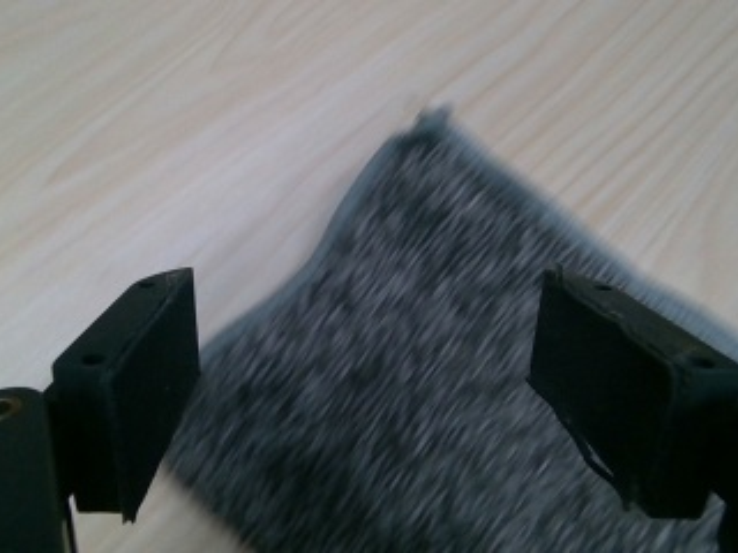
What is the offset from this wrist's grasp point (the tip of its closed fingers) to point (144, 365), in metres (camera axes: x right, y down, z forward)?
(-0.033, 0.006, -0.040)

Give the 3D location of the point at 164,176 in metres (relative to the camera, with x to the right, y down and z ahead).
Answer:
(-0.072, -0.035, 0.170)

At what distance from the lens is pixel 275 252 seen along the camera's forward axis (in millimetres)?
166

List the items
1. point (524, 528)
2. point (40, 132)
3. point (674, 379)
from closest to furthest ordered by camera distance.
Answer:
point (674, 379) → point (524, 528) → point (40, 132)

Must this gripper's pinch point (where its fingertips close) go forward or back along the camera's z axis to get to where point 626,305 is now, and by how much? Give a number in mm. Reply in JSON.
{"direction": "back", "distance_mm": 25}

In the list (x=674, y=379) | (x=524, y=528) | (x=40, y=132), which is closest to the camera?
(x=674, y=379)

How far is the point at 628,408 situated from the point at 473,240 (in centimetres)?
10.0

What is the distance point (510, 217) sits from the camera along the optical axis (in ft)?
0.586

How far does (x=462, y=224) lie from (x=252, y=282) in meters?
0.074

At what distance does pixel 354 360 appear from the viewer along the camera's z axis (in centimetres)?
15.6

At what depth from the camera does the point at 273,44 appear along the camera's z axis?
0.194m

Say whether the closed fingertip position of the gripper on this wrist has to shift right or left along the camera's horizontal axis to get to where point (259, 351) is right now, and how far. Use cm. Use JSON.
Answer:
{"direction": "left", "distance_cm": 3.3}

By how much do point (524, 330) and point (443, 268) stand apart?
0.032 metres

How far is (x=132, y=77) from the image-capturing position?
0.598ft

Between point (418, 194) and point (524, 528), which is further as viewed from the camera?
point (418, 194)

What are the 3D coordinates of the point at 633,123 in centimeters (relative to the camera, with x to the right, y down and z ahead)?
(10.0, -5.9, 20.1)

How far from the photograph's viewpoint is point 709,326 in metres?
0.176

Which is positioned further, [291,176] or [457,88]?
[457,88]

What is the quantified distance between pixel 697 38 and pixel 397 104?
132 millimetres

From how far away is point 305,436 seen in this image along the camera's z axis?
147mm

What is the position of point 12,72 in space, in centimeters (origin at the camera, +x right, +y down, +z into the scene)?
(-13.5, -7.8, 17.7)

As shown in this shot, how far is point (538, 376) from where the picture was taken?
106 millimetres

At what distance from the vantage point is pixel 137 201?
0.545ft

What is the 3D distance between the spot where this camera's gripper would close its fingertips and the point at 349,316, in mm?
47

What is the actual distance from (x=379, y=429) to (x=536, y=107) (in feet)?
0.443

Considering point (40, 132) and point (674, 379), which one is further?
point (40, 132)
